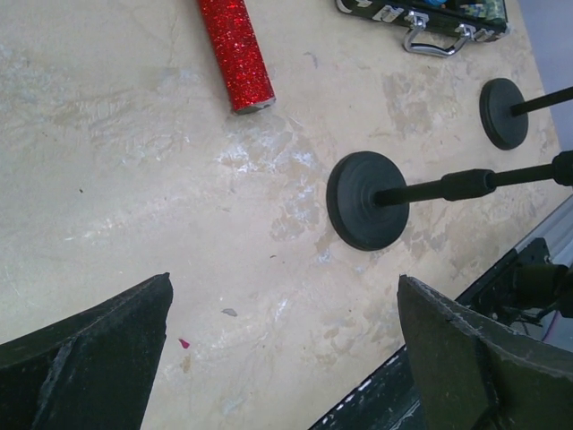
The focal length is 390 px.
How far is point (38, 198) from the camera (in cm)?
27.0
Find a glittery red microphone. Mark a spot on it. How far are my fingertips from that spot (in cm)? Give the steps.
Where the fingertips would meet: pixel (284, 281), depth ≈ 14.8 cm
Glittery red microphone: pixel (252, 98), depth ≈ 32.7 cm
Ahead = object depth − fingertip depth = 32.7 − 14.8 = 17.9 cm
Right of the fingertips ≈ -3.6 cm
Down from the fingertips ≈ -12.6 cm
Distance = √(ahead² + right² + down²) = √(17.9² + (-3.6)² + (-12.6)²) = 22.2 cm
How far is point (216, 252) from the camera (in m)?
0.335
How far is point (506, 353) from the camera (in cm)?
7.5
